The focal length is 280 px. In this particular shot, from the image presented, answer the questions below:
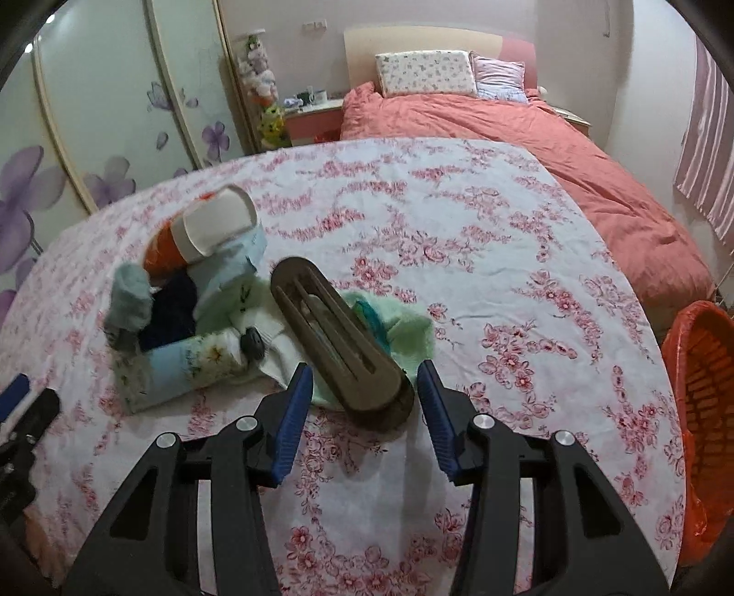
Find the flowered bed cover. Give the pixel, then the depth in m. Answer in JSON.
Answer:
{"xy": [459, 239], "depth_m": 0.195}

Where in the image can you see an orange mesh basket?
(702, 413)

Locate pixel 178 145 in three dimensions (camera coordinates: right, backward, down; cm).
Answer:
(-104.5, -113.7, -85.1)

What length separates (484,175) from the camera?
0.26 m

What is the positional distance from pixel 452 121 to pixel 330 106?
892mm

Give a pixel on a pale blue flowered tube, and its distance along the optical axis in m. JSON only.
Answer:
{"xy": [184, 367], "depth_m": 0.123}

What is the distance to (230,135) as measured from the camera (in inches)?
65.50

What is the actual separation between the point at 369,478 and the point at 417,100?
1862 mm

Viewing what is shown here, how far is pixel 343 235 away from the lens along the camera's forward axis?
0.684ft

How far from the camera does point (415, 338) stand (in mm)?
140

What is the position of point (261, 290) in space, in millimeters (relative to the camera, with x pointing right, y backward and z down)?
(-64, -163, -5)

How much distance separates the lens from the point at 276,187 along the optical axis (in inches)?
10.79

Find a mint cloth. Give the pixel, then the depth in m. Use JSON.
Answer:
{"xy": [408, 330], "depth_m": 0.141}

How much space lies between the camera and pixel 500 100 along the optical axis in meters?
1.44

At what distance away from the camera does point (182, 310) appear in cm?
14.3

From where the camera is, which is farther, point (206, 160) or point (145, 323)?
point (206, 160)

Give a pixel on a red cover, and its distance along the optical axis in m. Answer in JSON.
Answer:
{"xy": [551, 138], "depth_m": 1.037}

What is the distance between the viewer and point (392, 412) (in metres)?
0.12

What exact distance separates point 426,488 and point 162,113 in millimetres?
1735

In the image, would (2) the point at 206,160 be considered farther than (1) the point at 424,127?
Yes

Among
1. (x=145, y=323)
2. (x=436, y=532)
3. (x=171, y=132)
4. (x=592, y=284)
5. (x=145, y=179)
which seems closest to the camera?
(x=436, y=532)

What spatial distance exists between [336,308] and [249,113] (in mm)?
2365
